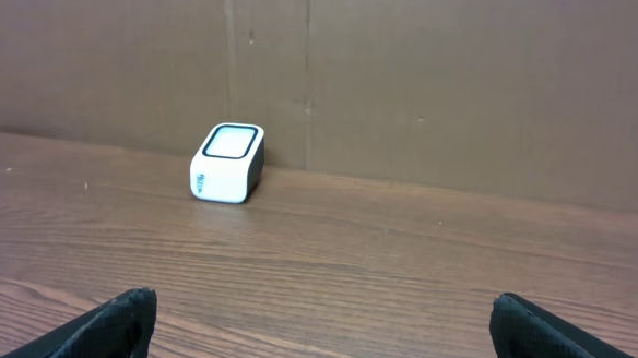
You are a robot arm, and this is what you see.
**Question:** I want the one farther from the camera, the spot at (515,73) or the spot at (406,171).
**Answer:** the spot at (406,171)

**Question:** I want the one farther from the camera, the spot at (154,242) or the spot at (119,203).
**Answer:** the spot at (119,203)

**Question:** I want the one farther from the camera, the spot at (11,195) or the spot at (526,344).
**Answer:** the spot at (11,195)

**Question:** Depth of the spot at (245,193) from the viewer?
**Answer:** 527 mm

